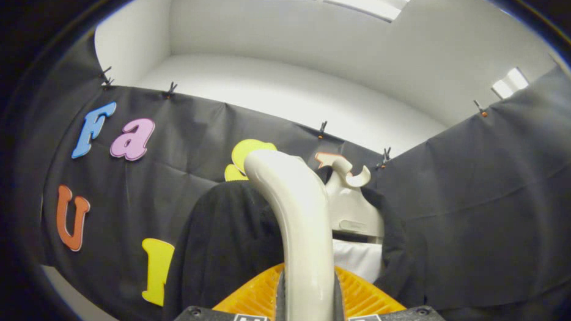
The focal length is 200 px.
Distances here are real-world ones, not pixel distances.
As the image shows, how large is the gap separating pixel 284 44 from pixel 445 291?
7.953 ft

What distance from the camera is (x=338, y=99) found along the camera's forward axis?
1.856m

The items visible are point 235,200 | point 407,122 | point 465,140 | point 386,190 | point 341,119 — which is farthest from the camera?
point 407,122

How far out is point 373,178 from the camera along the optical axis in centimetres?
90.2

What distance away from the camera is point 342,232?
0.760 ft

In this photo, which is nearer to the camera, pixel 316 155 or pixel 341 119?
pixel 316 155

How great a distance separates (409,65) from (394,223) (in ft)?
7.029

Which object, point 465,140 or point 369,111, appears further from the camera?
point 369,111

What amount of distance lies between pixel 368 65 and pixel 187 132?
1.930 m

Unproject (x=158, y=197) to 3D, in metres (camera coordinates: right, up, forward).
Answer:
(-0.460, -0.129, 0.584)

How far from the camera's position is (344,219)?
24.2 cm

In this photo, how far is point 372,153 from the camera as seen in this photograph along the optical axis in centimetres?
97.9

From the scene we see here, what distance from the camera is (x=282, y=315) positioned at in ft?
0.210

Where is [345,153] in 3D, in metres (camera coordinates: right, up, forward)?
(0.286, 0.045, 0.926)

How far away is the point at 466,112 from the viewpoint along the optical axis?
1644 millimetres

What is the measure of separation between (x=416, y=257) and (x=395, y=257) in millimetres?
82

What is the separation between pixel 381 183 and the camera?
844mm
